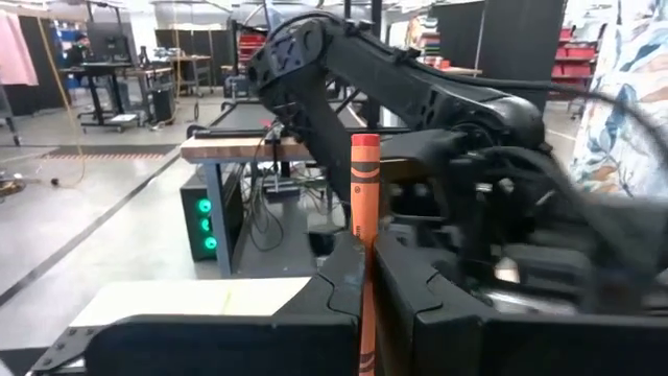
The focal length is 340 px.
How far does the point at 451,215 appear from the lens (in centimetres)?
18.8

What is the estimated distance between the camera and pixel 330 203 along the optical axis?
2439mm

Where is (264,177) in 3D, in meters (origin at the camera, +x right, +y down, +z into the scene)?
(-0.548, -0.104, 2.595)

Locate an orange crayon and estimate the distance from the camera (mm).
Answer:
(364, 188), 98 mm

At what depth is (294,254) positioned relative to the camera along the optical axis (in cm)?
181.3

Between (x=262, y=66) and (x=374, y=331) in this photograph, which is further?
(x=262, y=66)

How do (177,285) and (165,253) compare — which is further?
(165,253)

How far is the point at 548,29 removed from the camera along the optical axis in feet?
8.485

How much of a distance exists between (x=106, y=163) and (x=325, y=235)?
4.217 metres

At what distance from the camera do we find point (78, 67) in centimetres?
463.7

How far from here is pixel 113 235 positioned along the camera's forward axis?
7.480 ft

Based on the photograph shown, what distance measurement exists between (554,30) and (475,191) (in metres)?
3.101

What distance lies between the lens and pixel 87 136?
4.678 meters

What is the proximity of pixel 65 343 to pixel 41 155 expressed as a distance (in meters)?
4.670

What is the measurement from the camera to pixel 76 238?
223.2 cm

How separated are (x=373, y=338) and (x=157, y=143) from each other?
490.5 centimetres

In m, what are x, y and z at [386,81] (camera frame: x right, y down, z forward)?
(0.043, -0.092, 0.287)

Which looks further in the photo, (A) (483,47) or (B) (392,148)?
(A) (483,47)
